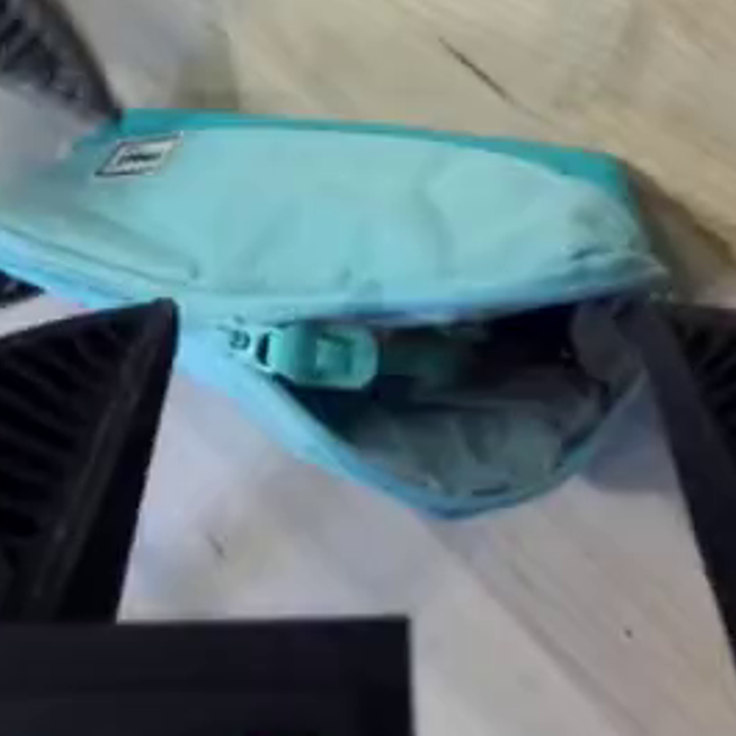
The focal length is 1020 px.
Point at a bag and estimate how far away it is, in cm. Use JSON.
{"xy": [398, 268], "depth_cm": 25.4}
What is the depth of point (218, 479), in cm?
39.7
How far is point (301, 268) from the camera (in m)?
0.27
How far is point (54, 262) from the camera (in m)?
0.30
